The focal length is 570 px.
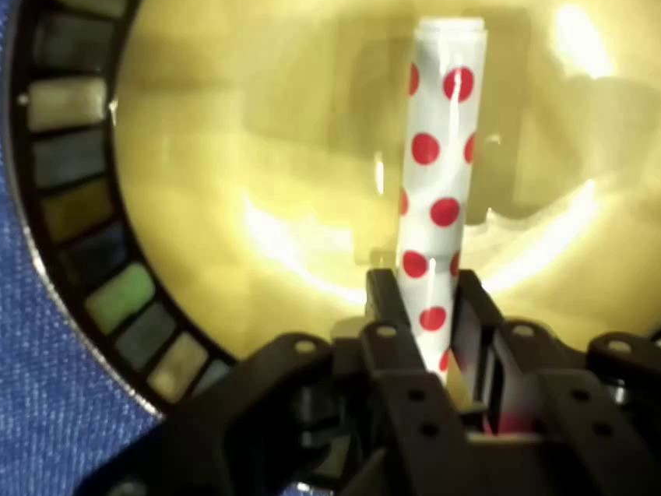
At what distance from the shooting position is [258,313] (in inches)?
7.26

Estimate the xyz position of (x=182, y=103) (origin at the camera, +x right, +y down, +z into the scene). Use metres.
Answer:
(-0.040, -0.039, 0.153)

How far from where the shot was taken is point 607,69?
0.15 metres

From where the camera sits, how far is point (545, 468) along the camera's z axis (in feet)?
0.30

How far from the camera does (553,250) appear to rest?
18.3 cm

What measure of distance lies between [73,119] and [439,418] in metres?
0.11

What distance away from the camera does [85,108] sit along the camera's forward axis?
13.8 centimetres

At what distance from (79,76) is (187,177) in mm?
41

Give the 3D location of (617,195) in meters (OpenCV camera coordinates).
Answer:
(0.084, -0.016, 0.170)

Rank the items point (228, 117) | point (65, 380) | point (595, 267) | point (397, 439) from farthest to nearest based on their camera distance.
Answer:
point (65, 380)
point (595, 267)
point (228, 117)
point (397, 439)

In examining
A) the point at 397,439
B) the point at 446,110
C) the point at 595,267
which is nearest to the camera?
the point at 397,439

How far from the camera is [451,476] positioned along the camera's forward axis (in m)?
0.08

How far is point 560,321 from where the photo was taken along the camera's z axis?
0.19 meters

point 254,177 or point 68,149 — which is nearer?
point 68,149

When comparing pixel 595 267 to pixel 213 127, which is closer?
pixel 213 127

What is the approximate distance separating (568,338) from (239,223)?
4.45 inches

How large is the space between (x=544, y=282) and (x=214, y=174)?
110 millimetres

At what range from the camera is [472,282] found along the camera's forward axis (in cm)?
15.7

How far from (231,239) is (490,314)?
80 millimetres

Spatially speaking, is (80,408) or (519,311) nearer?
(519,311)

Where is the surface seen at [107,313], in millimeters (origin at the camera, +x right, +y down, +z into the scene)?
(-62, 18, 156)

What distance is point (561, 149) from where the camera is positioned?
0.17 m
